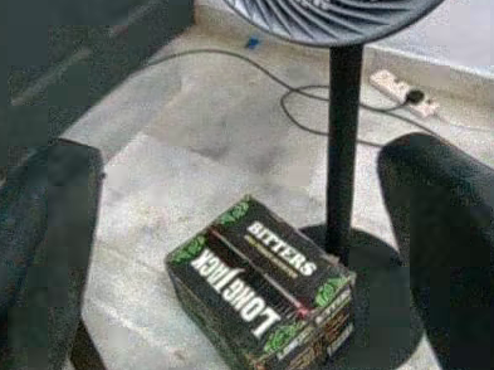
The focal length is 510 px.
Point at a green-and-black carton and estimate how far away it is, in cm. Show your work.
Location: (264, 287)
Edge pixels: (212, 222), (325, 361)
Apparent size = √((325 − 212)² + (361 − 222)²) = 179 px
Physical size ≈ 26.0 cm
Depth = focal length × physical size / apparent size = 510 × 26.0 / 179 = 74.1 cm
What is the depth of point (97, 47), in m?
1.193
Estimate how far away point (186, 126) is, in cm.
118.2
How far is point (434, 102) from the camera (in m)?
1.173
